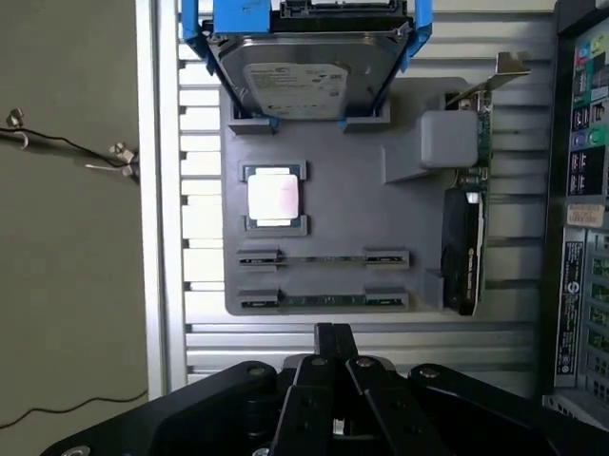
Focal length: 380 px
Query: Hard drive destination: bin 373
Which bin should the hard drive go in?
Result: The hard drive should go in bin 373.
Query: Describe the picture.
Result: A black gripper points toward a grey tray of computer parts on a ridged metal surface, with part of a computer case at the right.
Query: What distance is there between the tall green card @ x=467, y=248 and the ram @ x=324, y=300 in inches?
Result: From the tall green card @ x=467, y=248 to the ram @ x=324, y=300 it is 5.1 inches.
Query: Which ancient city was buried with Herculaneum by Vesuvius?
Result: Pompeii was buried along with Herculaneum when Vesuvius erupted in AD 79.
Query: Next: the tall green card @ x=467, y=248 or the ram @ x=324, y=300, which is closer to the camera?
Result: For the tall green card @ x=467, y=248 versus the ram @ x=324, y=300, closer to the camera is the tall green card.
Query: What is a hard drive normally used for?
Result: Storing computer data
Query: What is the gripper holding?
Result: The gripper doesn't appear to be holding anything.
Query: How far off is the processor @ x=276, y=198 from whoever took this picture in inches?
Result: The processor @ x=276, y=198 sits 12.4 inches from the camera.
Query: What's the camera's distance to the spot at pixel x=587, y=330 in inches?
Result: The range from the camera to the spot at pixel x=587, y=330 is 12.5 inches.
